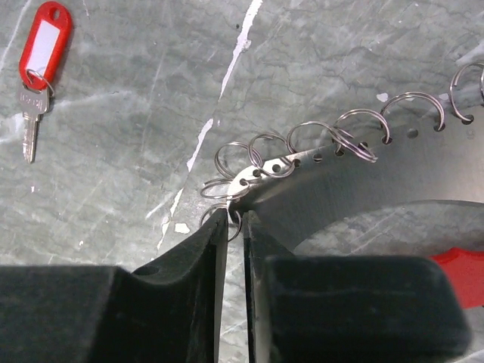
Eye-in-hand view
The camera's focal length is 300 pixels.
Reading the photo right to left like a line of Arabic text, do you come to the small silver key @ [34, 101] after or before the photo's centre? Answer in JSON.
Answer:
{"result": "after"}
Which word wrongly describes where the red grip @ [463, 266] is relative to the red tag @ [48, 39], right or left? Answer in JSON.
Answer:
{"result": "left"}
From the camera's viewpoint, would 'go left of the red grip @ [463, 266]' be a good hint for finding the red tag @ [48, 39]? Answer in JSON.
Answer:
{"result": "yes"}
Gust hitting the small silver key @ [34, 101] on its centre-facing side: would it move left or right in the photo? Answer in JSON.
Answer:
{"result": "left"}
